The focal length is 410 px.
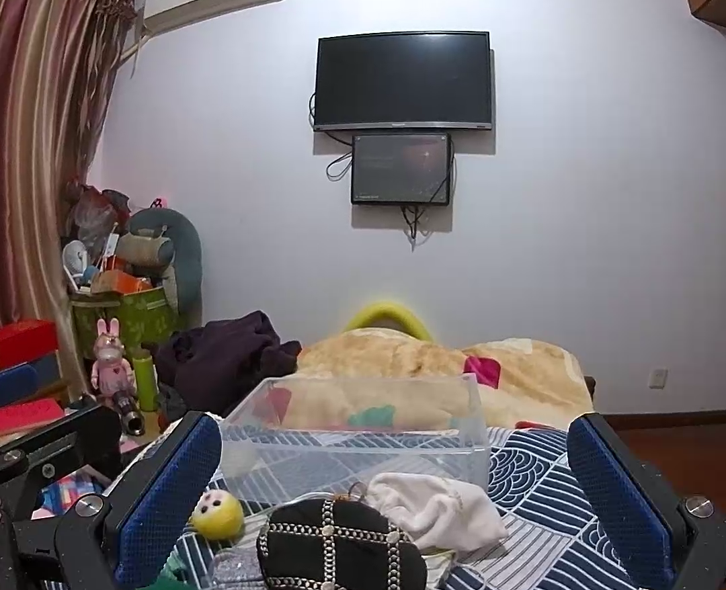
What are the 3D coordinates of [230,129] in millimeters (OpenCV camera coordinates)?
(-620, -765, 1757)

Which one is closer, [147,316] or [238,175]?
[147,316]

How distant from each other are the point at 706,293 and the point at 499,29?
1.481 metres

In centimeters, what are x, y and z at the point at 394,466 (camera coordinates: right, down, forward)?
(2.4, 14.0, 32.0)

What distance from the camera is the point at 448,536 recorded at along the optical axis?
0.864ft

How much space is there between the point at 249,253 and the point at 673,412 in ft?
7.035

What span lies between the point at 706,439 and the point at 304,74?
2.502 m

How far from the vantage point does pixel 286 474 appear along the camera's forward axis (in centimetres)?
34.1

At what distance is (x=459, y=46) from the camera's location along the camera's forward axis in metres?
1.421

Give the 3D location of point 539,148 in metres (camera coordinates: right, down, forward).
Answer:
(0.696, -0.591, 1.485)

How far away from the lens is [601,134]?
4.627 ft

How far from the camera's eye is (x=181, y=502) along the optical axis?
8.6 cm

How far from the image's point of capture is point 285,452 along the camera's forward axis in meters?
0.334

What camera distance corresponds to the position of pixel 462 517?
27.1 cm

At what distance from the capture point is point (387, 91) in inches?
59.79

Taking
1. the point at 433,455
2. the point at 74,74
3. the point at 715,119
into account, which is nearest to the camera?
the point at 433,455

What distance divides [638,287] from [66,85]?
2885mm

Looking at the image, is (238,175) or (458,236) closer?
(458,236)

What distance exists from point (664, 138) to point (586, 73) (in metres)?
0.440

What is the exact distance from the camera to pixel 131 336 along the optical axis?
4.970 ft

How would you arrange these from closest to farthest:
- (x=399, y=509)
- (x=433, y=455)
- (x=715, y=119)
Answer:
(x=399, y=509)
(x=433, y=455)
(x=715, y=119)

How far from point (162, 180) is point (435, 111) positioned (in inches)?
53.32

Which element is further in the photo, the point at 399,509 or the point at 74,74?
the point at 74,74
